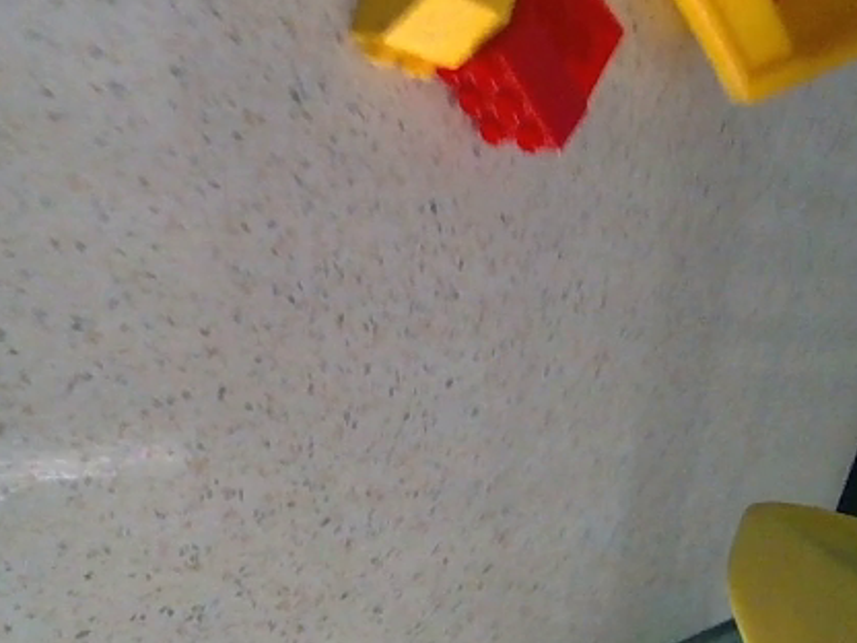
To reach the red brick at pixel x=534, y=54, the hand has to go right.
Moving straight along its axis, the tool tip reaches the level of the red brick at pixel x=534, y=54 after 178 millimetres.
